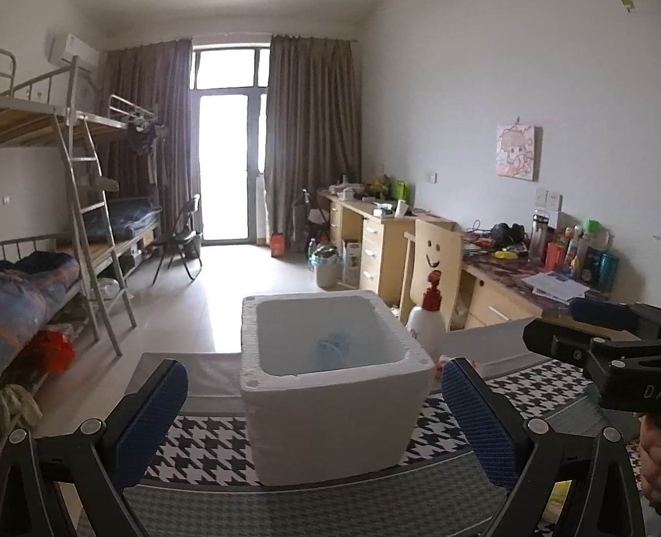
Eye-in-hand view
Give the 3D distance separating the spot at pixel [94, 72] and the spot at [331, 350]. 422.6 centimetres
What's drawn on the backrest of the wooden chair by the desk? It has a simple smiley face on it.
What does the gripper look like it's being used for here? Reaching toward the white foam box
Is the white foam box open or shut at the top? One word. Open
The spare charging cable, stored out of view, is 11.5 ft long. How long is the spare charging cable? 11.5 ft
